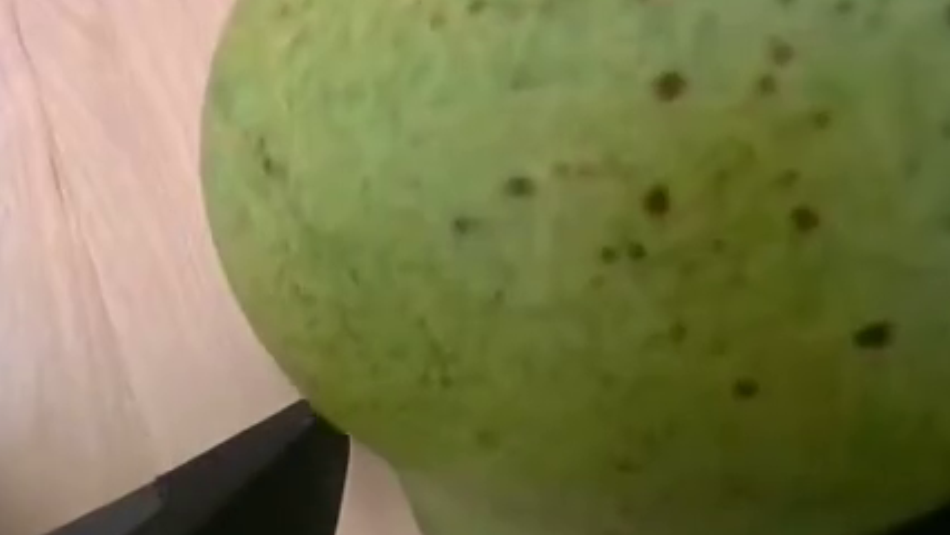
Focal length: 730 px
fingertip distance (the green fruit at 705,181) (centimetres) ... 6.9
